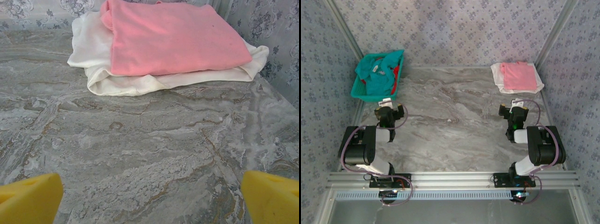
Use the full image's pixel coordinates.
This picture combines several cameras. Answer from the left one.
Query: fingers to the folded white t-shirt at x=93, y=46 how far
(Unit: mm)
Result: 254 millimeters
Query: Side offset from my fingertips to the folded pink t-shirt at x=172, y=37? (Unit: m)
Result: right by 0.035 meters
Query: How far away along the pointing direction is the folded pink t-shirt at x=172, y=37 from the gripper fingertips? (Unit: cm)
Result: 23.4 centimeters
